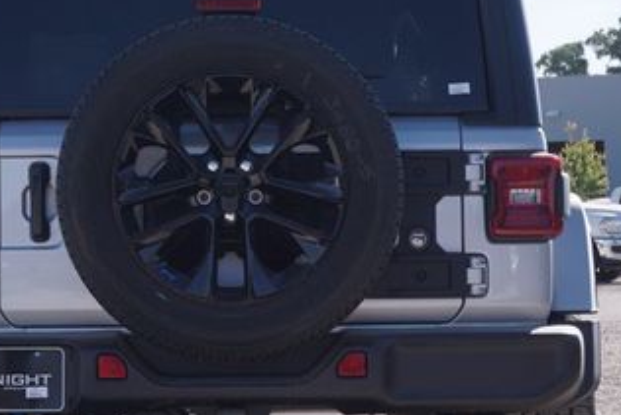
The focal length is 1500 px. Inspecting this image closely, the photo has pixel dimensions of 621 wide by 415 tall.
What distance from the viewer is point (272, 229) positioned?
13.8 feet

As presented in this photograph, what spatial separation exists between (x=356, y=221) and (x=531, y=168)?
0.69 metres

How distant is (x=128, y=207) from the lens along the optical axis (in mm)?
4177

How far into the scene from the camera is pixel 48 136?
14.8 ft

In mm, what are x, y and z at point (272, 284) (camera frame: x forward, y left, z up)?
(4190, 107, -214)

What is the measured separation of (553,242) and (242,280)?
40.5 inches

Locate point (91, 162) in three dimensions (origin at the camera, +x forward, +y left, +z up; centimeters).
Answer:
(414, 61, 13)

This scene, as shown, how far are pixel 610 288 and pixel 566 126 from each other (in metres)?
35.0

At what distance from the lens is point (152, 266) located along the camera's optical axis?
4182mm

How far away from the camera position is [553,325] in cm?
457

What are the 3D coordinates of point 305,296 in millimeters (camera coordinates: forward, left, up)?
(4109, 14, -242)

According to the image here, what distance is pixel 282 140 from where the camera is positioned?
4.18 meters

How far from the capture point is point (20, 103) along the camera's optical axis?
4.71 meters

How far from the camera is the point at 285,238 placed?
4.26 m

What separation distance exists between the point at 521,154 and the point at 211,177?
1.00 meters

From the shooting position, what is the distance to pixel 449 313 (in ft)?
14.9

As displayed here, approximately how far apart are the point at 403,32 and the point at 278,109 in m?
0.75

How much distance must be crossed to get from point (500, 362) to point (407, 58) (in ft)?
3.42
